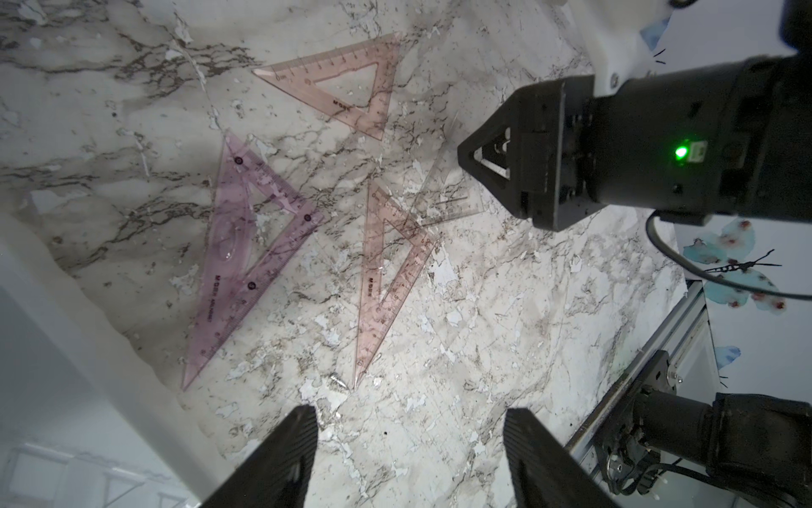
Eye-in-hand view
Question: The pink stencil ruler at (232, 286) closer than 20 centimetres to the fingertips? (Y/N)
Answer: Y

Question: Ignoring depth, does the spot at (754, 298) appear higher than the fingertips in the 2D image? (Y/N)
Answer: Y

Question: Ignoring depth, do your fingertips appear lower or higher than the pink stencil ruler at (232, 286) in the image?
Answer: lower

